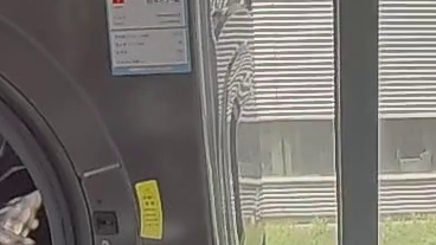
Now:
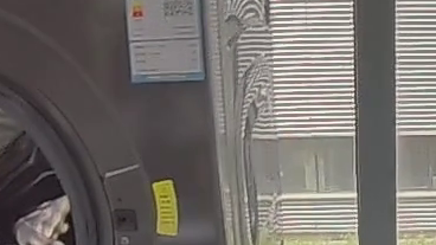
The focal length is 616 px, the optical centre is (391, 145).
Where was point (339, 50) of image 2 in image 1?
[315, 34]
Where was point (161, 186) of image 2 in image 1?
[145, 187]
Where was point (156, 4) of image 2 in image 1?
out of view
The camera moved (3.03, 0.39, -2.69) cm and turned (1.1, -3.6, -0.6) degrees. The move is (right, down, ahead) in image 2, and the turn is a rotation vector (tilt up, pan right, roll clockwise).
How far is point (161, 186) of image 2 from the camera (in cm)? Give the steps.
Same point in image 1: (145, 187)
Lens distortion: too large to triangulate
Estimated depth ≈ 55.7 cm
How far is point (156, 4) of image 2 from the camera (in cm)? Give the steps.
Same point in image 1: out of view, so can't triangulate
Estimated depth ≈ 51.0 cm
